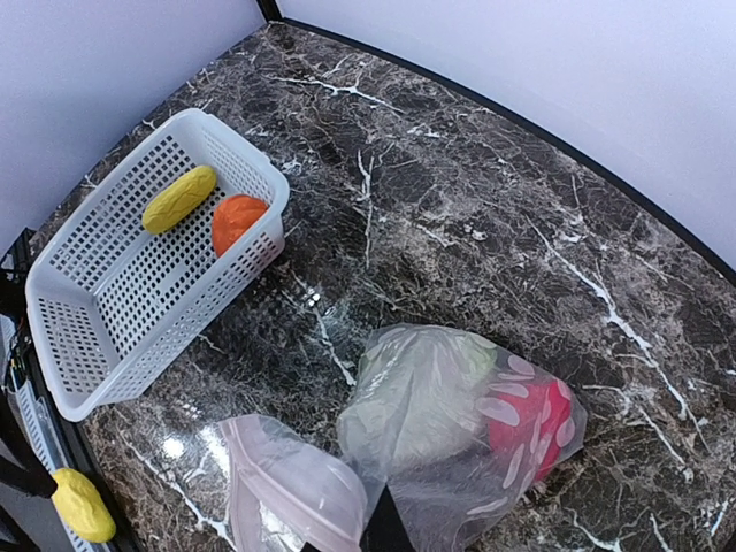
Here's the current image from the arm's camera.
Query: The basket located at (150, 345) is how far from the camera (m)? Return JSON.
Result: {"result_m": 0.333}
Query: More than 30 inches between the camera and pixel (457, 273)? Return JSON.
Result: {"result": false}
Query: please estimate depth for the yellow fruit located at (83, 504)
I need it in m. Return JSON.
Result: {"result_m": 0.328}
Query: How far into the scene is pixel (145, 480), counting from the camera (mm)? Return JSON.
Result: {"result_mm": 375}
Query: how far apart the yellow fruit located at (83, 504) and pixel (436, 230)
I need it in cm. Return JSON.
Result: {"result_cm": 52.3}
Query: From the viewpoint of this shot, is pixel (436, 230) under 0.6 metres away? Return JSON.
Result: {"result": true}
